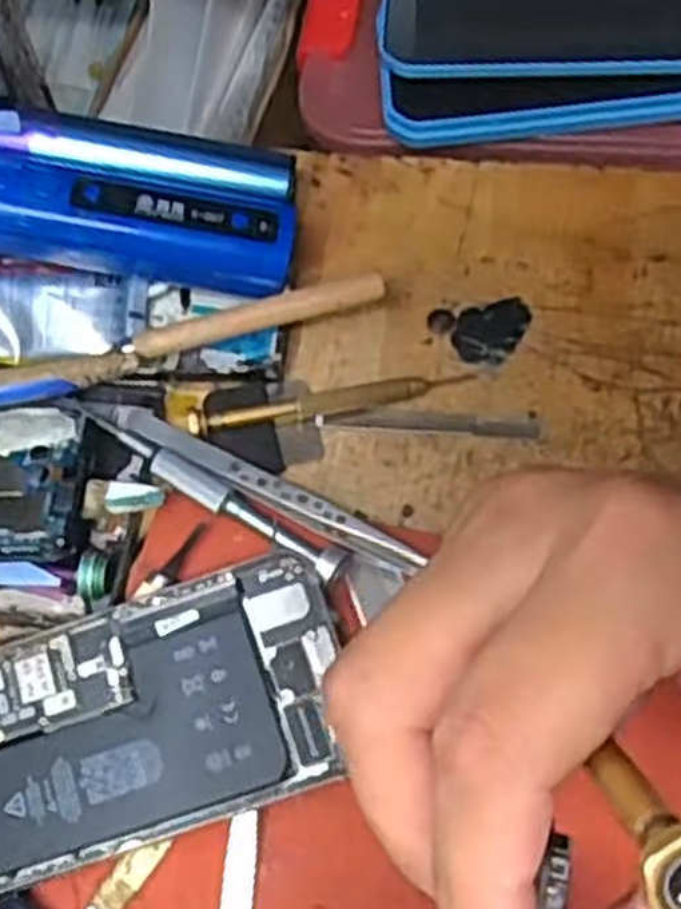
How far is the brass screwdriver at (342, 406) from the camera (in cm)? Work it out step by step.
Edge pixels: (181, 427), (477, 378)
Physical span parallel to the image plane ≈ 11.8 cm
Apparent span = √((477 − 181)² + (427 − 378)²) = 300 px
Focal length ≈ 1060 px
Distance = focal length × physical span / apparent span = 1060 × 11.8 / 300 = 41.7 cm
